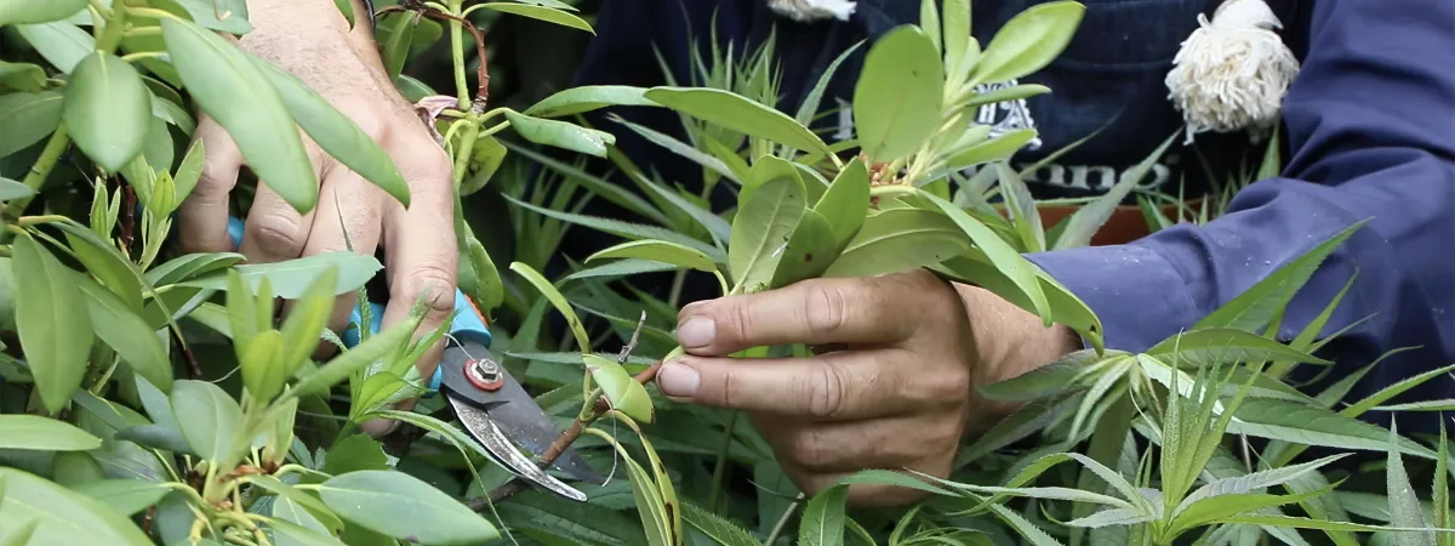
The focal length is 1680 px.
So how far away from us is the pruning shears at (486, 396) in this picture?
The depth is 27.1 inches.
